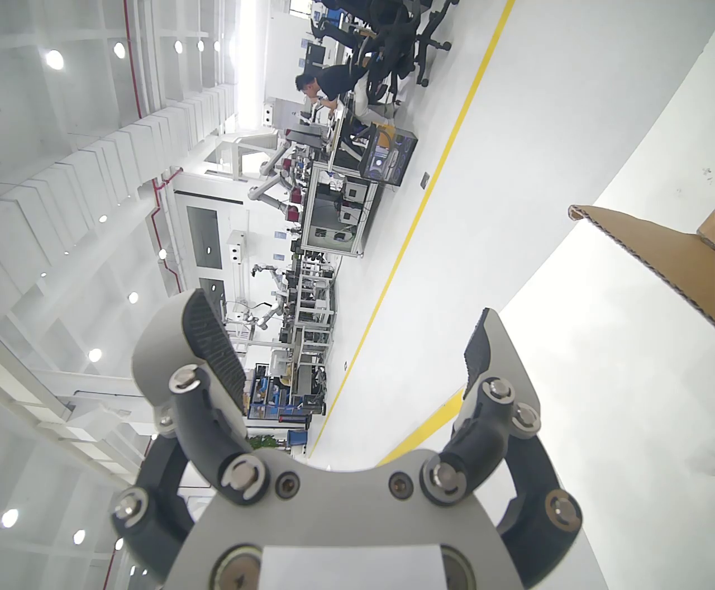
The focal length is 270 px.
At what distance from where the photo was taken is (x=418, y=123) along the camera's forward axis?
249.1cm

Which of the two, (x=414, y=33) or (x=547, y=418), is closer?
(x=547, y=418)

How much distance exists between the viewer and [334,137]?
2.681 metres

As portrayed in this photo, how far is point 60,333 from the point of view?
4958 mm

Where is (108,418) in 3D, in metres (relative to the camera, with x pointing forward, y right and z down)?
(5.406, -5.163, 2.568)

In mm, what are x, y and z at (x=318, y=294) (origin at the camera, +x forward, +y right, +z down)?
(5915, -680, -93)

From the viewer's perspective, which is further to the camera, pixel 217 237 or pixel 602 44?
pixel 217 237

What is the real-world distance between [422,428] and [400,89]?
3601 millimetres

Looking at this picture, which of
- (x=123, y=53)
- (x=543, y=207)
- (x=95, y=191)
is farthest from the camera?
(x=123, y=53)

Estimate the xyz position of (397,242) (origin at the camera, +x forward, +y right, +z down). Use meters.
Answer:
(2.619, 0.479, -0.550)

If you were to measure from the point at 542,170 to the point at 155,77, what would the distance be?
7.833 meters

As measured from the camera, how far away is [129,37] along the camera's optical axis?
15.688ft

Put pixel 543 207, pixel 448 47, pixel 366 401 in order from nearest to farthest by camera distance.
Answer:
pixel 543 207 < pixel 448 47 < pixel 366 401

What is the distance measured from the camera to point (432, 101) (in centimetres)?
223.1

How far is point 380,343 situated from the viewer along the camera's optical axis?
2.781 metres

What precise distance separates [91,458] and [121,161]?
674.0 centimetres

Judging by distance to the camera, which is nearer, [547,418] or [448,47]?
[547,418]

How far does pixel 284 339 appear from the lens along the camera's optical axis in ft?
20.421

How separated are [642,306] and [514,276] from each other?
41.23 inches

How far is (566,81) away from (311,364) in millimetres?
5462

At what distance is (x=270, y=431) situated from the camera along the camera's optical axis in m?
6.770

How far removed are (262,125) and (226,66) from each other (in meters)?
1.825

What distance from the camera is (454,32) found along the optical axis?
1956 millimetres
